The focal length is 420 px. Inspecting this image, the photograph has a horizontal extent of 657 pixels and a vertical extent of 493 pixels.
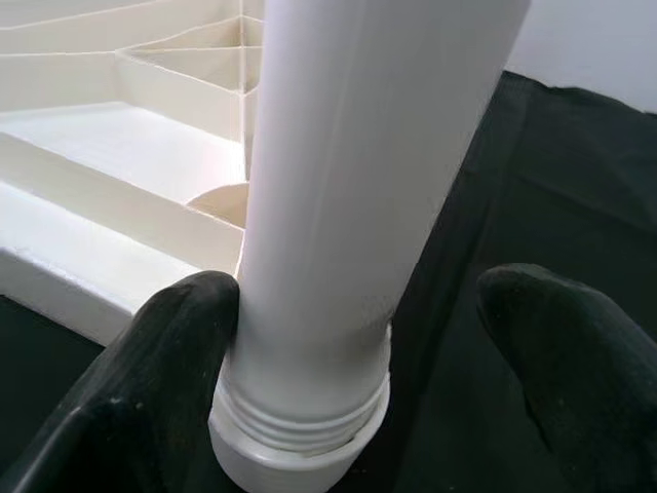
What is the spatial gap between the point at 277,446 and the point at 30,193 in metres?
0.164

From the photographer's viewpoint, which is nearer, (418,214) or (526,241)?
(418,214)

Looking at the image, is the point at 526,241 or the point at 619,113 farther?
the point at 619,113

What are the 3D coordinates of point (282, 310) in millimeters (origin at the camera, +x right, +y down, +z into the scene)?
(-9, 13, 81)

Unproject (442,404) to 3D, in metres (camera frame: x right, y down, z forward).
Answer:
(0.044, 0.062, 0.158)

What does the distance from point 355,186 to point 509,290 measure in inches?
1.76

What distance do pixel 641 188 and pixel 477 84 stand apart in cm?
37.7

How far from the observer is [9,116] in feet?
0.812

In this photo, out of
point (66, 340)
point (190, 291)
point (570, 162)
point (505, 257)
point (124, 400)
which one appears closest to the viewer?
point (124, 400)

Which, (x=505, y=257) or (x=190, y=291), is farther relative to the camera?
(x=505, y=257)

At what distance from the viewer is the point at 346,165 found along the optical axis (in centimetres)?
6.2

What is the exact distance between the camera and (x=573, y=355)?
0.230ft

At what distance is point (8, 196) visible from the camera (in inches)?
6.98

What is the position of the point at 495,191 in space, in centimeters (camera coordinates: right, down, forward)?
(11.9, -3.6, 29.3)

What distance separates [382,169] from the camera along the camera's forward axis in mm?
62

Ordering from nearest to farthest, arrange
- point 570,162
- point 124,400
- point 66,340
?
point 124,400 < point 66,340 < point 570,162

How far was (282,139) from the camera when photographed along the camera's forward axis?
0.216ft

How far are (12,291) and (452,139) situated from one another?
0.166 m

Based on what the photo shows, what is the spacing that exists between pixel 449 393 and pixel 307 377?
0.093 meters

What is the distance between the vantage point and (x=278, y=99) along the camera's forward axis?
0.211 ft

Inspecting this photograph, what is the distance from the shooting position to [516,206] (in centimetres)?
28.3

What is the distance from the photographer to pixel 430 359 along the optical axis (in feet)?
0.569

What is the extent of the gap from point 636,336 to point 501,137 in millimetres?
339
